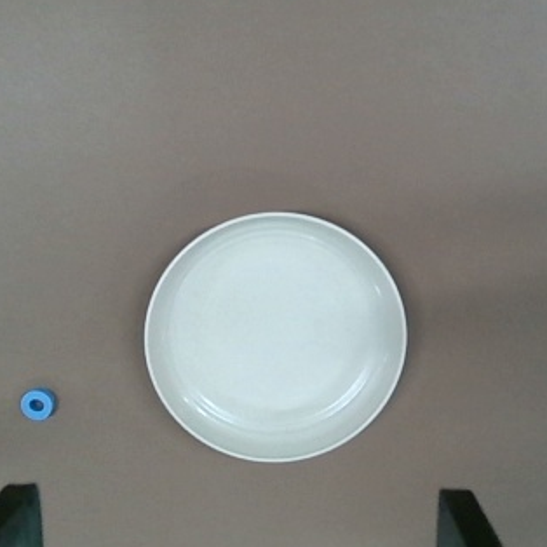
Grasp planning: width of the beige plate at (274, 337)? Reply in plain English.
Edge to edge, the beige plate at (274, 337) spans 7.8 inches.
